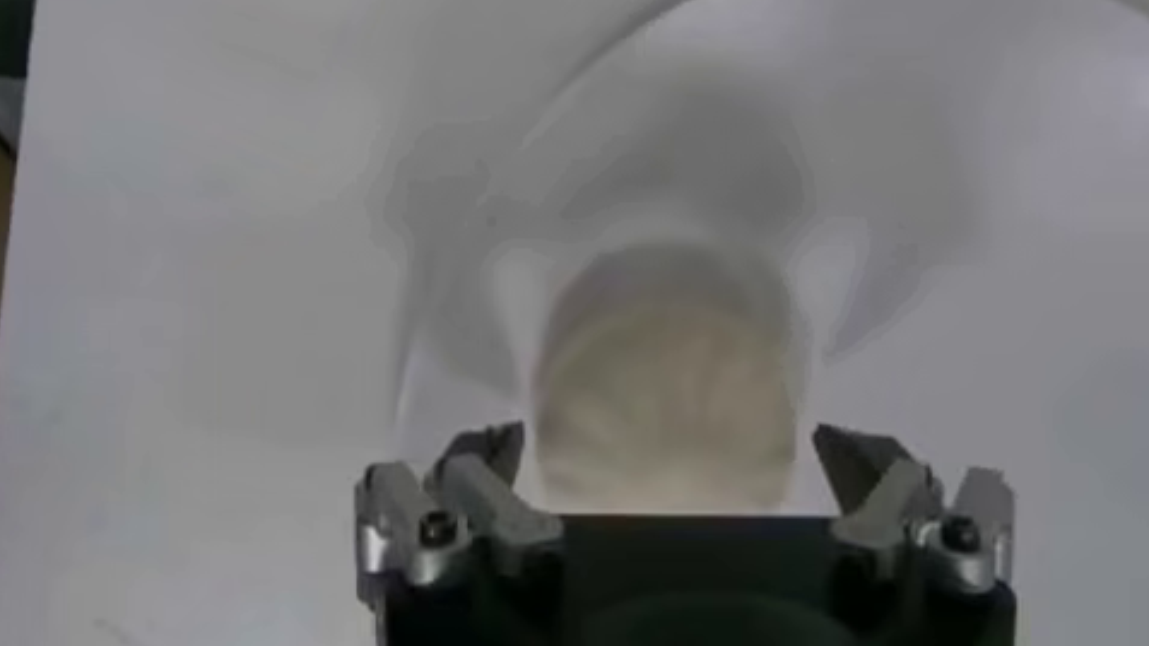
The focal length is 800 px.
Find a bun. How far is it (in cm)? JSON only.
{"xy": [663, 386], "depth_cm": 23.9}
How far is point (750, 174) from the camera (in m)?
0.256
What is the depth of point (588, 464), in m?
0.244
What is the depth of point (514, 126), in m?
0.256
